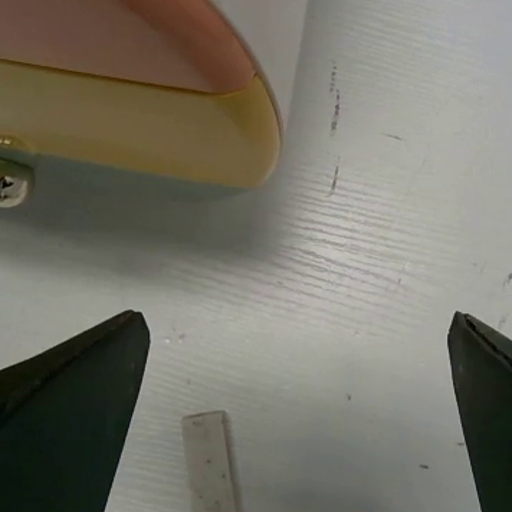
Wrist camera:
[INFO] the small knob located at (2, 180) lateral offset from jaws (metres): 0.13 left
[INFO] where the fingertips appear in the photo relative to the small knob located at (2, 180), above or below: below
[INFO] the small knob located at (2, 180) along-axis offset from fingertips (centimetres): 9
